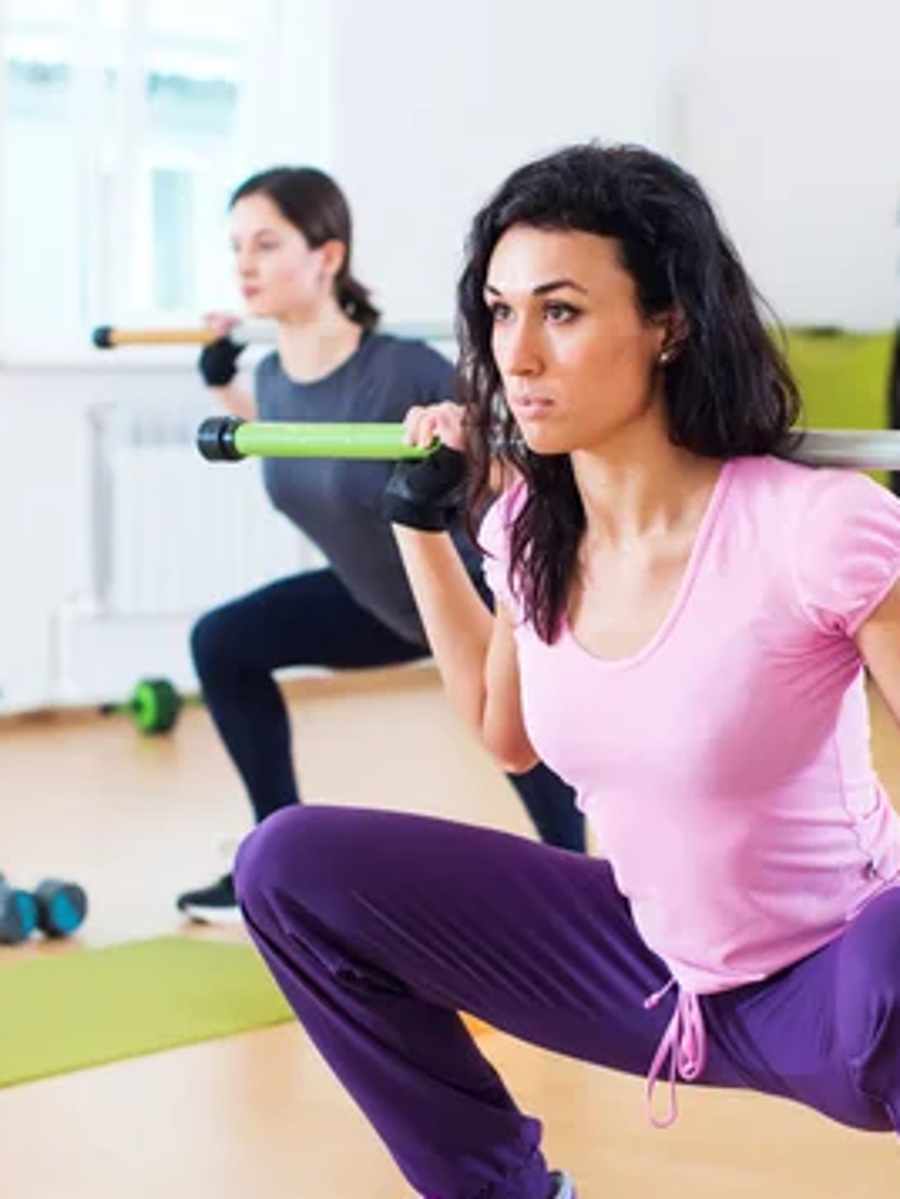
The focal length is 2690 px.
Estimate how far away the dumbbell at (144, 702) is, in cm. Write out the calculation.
Edge pixels: (105, 711), (182, 695)
True size ≈ 17.2 cm
Apparent size = √((182 − 105)² + (711 − 695)²) = 79 px
Depth = focal length × true size / apparent size = 2690 × 17.2 / 79 = 585.7 cm
